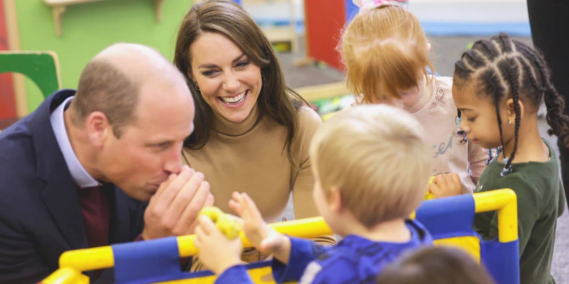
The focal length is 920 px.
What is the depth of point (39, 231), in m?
1.364
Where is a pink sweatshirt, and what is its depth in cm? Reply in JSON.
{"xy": [449, 138], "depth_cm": 168.0}
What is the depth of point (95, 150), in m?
1.382
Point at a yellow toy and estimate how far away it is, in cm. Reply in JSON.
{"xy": [222, 221], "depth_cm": 117.0}
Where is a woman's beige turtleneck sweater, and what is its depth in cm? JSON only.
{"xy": [259, 163], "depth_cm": 172.6}
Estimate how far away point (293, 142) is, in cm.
171.6
